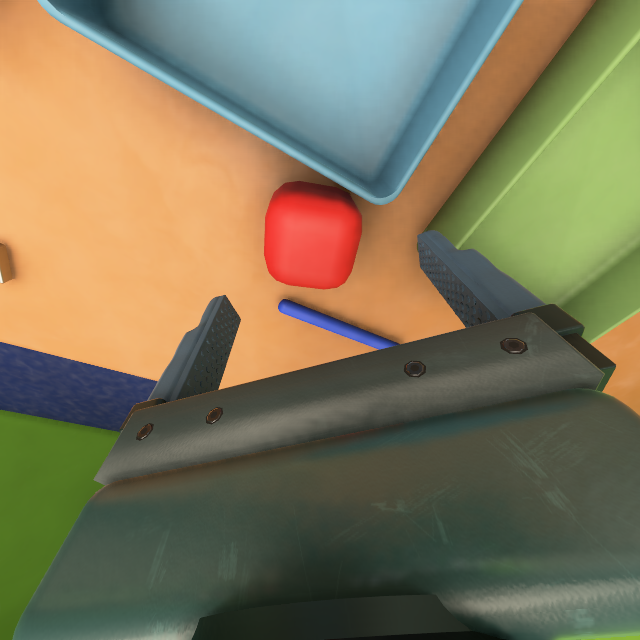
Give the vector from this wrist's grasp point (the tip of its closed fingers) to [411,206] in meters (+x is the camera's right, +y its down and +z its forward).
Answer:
(0.068, -0.062, 0.045)

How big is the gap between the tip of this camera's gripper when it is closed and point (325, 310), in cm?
10.2

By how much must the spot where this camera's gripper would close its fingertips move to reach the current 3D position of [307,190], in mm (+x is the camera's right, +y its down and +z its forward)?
(-8, -51, -3)

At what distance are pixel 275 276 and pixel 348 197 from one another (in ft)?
0.215

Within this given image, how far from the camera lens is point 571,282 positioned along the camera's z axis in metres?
0.238

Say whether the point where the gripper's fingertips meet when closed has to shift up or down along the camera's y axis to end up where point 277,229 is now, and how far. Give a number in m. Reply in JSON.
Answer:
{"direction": "up", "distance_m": 0.028}

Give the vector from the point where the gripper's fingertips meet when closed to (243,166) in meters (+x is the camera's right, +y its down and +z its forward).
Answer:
(-0.052, -0.081, 0.025)

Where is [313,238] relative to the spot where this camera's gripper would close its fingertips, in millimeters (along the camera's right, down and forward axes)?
(-4, -23, -4)

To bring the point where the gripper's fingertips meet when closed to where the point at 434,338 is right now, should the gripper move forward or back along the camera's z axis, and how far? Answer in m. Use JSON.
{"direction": "back", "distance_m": 0.088}

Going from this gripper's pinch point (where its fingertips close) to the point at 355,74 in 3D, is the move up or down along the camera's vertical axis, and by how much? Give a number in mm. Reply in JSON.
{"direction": "up", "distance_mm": 116}

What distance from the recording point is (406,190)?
0.189 m

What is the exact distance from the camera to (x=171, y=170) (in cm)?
17.6

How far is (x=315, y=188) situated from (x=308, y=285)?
5.8 centimetres

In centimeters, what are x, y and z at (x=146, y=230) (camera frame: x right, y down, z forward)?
(-13.2, -6.8, 19.9)

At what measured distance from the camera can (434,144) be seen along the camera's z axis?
0.566 feet

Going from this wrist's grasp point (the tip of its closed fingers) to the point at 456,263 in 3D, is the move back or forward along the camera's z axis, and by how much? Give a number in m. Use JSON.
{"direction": "back", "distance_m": 0.045}

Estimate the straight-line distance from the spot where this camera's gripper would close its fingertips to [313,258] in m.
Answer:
0.015

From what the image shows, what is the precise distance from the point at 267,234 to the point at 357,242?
0.054 meters

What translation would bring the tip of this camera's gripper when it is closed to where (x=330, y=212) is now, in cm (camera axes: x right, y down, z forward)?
(0.5, -3.6, -0.8)

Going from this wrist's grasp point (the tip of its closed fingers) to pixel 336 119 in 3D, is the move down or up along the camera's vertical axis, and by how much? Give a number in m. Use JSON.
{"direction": "up", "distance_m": 0.099}
